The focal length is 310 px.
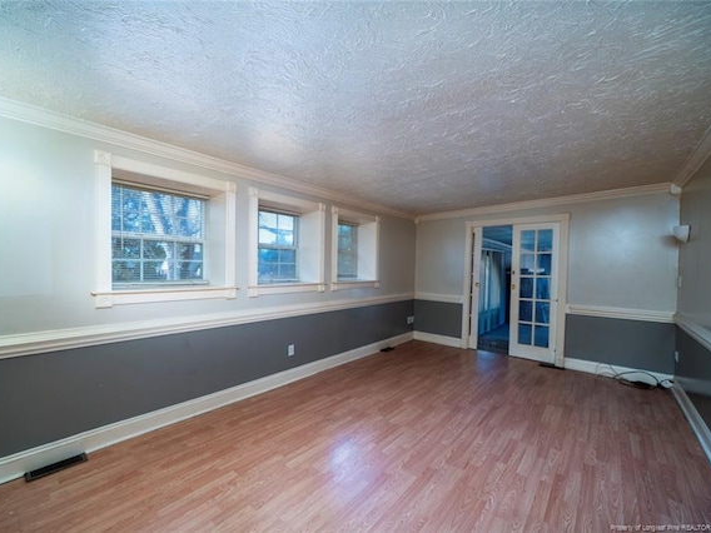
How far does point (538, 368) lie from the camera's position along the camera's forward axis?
14.0 ft

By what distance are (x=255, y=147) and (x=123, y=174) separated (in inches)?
42.4

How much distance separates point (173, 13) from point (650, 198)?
16.1ft

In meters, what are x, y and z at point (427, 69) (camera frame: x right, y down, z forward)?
(0.35, -0.98, 1.54)

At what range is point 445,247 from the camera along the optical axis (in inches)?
211

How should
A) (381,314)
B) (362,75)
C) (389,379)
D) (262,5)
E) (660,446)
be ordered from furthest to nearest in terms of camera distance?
1. (381,314)
2. (389,379)
3. (660,446)
4. (362,75)
5. (262,5)

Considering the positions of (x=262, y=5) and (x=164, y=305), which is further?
(x=164, y=305)

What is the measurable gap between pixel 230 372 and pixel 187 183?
182 cm

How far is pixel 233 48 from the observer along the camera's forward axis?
138 centimetres

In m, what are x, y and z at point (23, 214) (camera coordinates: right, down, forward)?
(-2.14, -0.33, 1.88)

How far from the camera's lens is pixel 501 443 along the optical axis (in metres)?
2.44

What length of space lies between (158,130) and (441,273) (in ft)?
14.8

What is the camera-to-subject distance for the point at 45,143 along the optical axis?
196 centimetres

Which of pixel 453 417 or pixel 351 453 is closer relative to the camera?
pixel 351 453

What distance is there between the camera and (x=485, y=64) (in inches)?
59.1

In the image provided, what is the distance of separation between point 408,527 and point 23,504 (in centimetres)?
216

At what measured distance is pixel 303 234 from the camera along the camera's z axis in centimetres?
400

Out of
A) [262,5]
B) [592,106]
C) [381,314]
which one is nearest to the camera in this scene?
[262,5]

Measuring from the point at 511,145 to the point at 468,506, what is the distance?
8.21ft

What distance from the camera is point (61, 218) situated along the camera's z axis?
79.8 inches

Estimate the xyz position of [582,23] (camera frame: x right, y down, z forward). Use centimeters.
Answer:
(91, -97, 126)

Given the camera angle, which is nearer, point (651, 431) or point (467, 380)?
point (651, 431)

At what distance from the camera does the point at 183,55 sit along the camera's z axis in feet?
4.67
